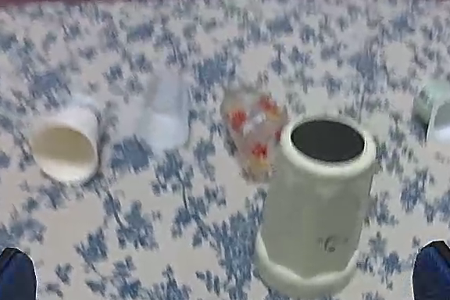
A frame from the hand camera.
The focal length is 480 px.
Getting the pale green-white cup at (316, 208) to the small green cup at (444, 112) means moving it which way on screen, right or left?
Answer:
right
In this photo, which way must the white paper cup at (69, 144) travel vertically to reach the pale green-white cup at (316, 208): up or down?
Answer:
down
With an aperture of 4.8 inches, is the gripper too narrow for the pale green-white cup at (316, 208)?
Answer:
no
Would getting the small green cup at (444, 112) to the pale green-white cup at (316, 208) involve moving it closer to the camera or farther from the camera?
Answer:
closer
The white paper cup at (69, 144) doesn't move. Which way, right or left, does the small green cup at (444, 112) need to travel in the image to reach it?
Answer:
left
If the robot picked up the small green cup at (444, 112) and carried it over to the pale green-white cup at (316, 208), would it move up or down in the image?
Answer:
down
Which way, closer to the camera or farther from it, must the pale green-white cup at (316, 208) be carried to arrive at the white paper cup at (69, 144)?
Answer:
farther
